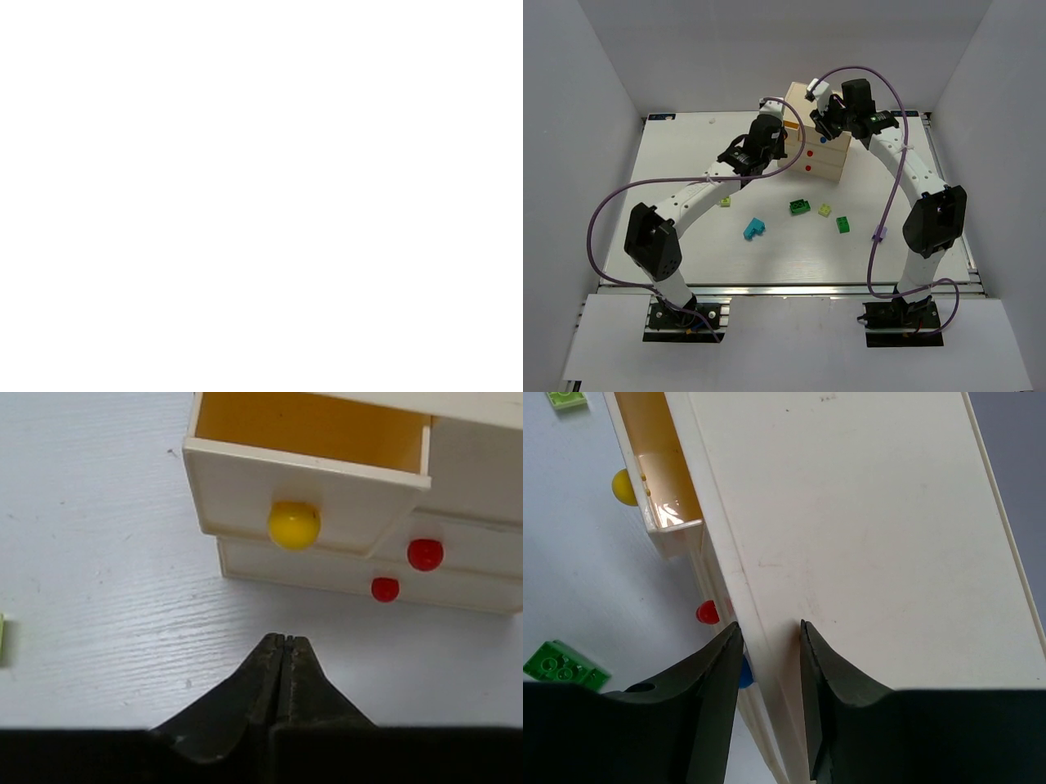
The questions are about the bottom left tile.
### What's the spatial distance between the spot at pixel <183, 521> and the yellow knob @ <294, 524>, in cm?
22.6cm.

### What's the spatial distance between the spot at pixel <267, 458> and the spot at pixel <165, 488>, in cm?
26.0cm.

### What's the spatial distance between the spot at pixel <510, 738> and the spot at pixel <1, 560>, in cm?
40.5cm.

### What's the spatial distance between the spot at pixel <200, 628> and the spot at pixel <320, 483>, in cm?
23.1cm.

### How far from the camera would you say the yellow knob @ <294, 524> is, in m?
0.182m.

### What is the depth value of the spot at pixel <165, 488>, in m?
0.401m.

